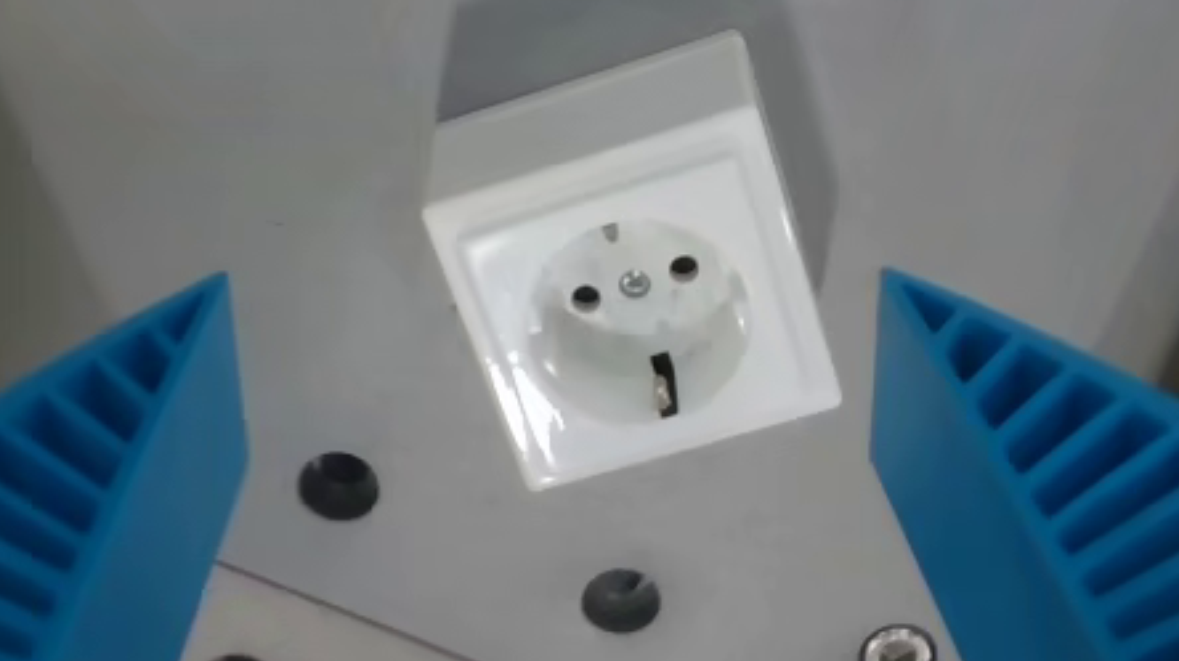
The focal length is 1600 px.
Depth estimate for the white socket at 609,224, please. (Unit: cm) 27.9 cm
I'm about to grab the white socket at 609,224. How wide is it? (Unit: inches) 2.4 in
